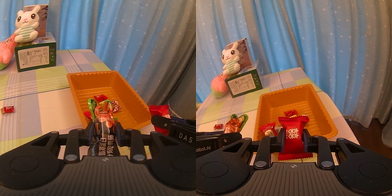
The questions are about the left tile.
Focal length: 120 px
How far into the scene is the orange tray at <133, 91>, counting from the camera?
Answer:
15.5 inches
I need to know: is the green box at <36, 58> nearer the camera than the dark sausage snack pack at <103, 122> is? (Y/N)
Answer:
N
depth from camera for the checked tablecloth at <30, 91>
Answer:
15.3 inches
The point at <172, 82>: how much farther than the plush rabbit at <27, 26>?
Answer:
28.6 inches
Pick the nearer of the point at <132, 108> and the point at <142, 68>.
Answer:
the point at <132, 108>
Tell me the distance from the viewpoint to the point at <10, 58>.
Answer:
16.7 inches
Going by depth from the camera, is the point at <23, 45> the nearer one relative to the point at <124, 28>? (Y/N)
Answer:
Y
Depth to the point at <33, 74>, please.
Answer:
18.4 inches
